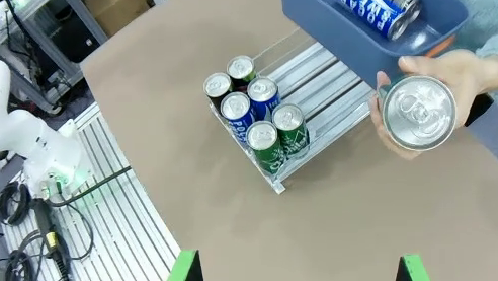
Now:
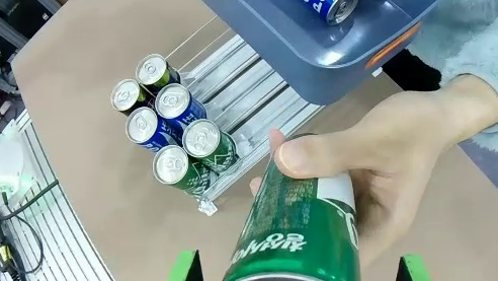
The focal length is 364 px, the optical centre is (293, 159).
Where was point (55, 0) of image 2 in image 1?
[100, 27]
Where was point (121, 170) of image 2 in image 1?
[196, 157]
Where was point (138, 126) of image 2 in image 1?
[231, 106]
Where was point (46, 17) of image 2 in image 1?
[89, 42]
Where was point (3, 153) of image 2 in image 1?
[64, 145]
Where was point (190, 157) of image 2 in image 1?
[279, 130]
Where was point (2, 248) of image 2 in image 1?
[50, 234]
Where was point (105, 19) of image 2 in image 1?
[180, 34]
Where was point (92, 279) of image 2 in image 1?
[145, 265]
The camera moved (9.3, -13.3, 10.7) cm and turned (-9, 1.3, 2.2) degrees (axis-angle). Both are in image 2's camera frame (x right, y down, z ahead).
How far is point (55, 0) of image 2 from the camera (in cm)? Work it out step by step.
In image 1: (100, 27)
Lens distortion: too large to triangulate
Depth ≈ 149.8 cm
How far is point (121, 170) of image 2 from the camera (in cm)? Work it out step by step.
In image 1: (196, 157)
Lens distortion: too large to triangulate
Depth ≈ 61.7 cm
